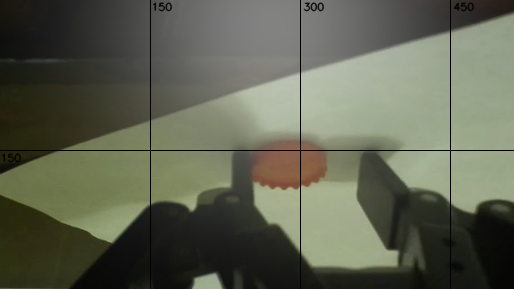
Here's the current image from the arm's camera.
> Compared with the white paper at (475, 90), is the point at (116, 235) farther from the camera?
yes
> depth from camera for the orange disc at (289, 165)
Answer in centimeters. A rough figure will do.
roughly 16 cm
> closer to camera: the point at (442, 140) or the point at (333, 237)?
the point at (442, 140)
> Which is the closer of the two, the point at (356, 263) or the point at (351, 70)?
the point at (351, 70)
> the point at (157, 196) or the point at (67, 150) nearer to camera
the point at (67, 150)
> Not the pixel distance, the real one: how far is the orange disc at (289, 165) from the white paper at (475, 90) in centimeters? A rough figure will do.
roughly 7 cm
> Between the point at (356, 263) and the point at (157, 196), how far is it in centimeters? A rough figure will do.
roughly 16 cm
